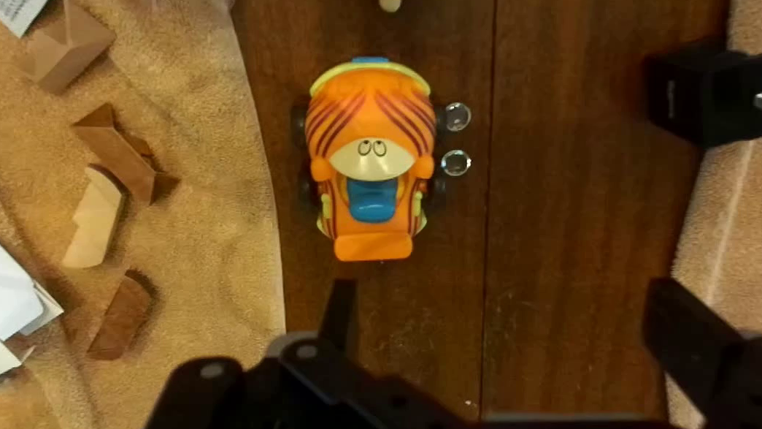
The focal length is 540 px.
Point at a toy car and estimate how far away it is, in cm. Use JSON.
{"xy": [365, 126], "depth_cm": 28.8}
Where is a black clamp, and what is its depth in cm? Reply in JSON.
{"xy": [725, 96], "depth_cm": 29.9}
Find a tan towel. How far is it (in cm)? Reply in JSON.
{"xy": [196, 240], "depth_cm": 38.1}
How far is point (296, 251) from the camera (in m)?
0.398
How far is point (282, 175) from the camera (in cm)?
37.3
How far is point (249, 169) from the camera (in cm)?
35.5
